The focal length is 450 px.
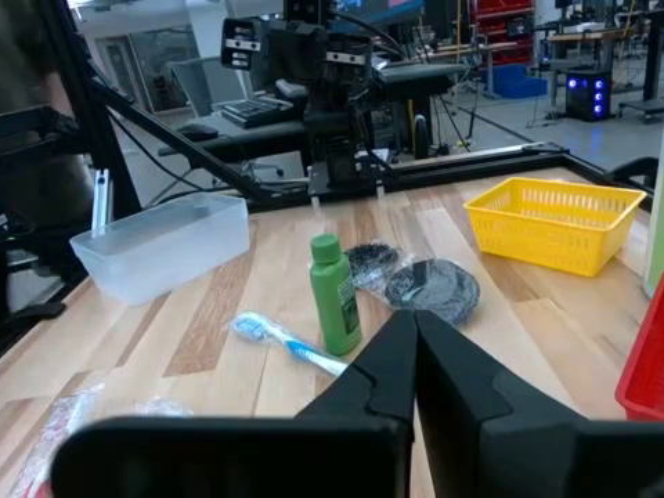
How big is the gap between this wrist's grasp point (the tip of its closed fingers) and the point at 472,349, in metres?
0.030

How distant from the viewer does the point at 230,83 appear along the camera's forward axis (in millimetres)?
3343

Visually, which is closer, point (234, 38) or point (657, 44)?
point (234, 38)

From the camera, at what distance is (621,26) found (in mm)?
3789

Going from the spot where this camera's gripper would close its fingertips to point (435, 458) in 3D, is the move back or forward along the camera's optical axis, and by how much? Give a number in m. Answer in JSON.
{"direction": "back", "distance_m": 0.028}

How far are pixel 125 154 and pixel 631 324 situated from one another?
2.444ft

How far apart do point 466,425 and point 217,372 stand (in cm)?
34.6

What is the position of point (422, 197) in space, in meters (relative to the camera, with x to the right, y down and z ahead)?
(0.143, -0.081, 0.694)

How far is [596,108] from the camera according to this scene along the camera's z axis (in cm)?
386.4

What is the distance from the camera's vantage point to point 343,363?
359mm

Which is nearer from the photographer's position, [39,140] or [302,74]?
[302,74]

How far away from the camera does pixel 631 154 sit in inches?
117.99

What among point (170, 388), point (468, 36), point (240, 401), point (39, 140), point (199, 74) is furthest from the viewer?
point (468, 36)

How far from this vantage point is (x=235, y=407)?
13.28 inches

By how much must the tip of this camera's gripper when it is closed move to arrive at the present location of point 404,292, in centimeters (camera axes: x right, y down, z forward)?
(4.9, 2.2, 31.2)

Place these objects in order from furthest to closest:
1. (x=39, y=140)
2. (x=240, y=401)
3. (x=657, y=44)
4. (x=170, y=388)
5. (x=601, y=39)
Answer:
1. (x=601, y=39)
2. (x=657, y=44)
3. (x=39, y=140)
4. (x=170, y=388)
5. (x=240, y=401)

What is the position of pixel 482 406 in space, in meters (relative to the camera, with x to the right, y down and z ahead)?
(0.020, 0.021, 0.059)

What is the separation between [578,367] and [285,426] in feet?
1.107

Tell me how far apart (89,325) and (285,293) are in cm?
21.0

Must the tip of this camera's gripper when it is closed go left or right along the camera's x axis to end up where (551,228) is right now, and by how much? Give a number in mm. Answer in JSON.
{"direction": "right", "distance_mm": 188}

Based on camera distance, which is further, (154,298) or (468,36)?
(468,36)

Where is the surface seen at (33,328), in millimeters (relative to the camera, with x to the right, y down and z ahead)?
(-321, 86, 512)

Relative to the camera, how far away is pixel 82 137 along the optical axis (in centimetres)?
71.0

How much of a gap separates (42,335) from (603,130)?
14.034 ft

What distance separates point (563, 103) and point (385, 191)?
4.614m

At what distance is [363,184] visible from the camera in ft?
2.393

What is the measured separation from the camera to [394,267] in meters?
0.473
